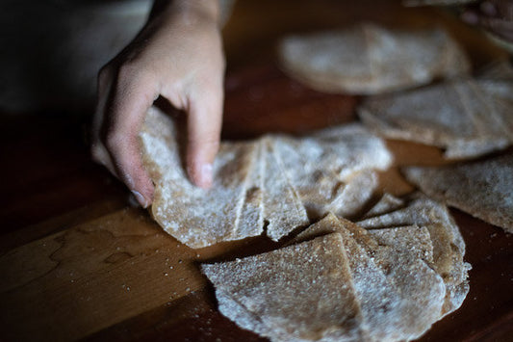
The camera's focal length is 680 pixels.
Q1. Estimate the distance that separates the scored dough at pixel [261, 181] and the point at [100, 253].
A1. 10.7 centimeters

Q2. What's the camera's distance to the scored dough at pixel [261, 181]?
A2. 42.6 centimeters

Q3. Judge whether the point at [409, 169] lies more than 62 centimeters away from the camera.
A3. No

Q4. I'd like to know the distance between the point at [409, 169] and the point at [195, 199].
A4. 14.1 centimeters

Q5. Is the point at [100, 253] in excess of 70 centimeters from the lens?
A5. No

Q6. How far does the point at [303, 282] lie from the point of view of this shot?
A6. 36.5 centimeters

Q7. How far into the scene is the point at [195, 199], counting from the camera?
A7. 41.3 centimeters

